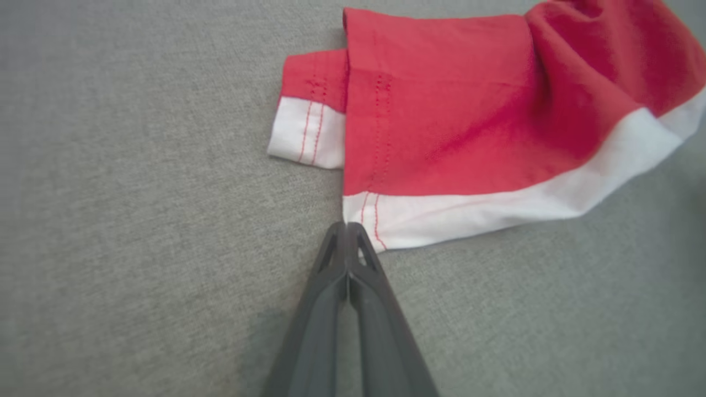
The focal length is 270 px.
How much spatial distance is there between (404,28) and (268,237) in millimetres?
127

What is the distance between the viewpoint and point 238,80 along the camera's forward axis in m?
0.13

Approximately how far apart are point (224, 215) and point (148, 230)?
24mm

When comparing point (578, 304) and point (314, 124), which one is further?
point (578, 304)

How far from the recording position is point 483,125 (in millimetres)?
131

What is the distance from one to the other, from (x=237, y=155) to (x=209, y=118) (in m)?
0.02

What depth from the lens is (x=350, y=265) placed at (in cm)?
8.0

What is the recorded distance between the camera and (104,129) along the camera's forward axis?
0.10 m

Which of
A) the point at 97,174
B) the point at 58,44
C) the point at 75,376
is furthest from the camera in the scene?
the point at 58,44

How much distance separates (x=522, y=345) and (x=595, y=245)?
88 mm

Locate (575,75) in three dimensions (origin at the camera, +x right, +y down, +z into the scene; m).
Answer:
(0.106, -0.065, 0.126)

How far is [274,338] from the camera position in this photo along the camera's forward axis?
3.44 inches

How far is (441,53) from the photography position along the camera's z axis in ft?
0.44

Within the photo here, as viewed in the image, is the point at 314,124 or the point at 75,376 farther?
the point at 314,124

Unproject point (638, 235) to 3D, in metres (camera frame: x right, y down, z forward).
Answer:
(0.193, 0.017, 0.175)

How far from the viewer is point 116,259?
8.3cm

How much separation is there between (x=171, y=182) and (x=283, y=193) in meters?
0.04

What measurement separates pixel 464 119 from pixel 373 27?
6.7 centimetres

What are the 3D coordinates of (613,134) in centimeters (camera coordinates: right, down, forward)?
(11.0, -3.2, 11.0)

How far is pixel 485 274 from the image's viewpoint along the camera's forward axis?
12.2cm

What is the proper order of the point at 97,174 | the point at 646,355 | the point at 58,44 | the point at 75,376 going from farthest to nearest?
the point at 646,355 → the point at 58,44 → the point at 97,174 → the point at 75,376

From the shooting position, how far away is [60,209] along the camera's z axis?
84 millimetres

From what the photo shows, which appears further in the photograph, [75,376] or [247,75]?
[247,75]
